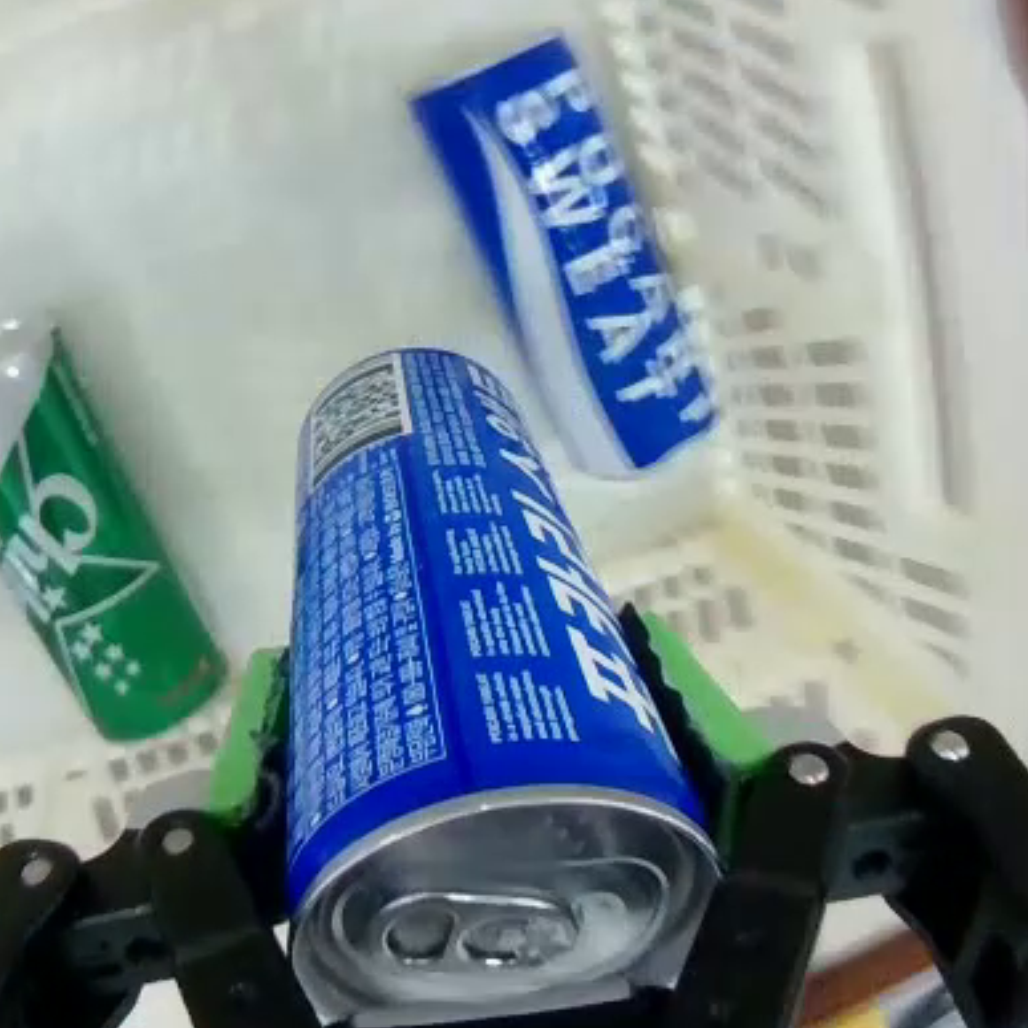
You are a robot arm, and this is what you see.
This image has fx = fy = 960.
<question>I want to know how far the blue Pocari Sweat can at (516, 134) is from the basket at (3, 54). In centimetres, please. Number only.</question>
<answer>16.2</answer>
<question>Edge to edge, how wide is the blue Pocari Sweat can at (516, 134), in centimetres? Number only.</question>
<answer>4.8</answer>
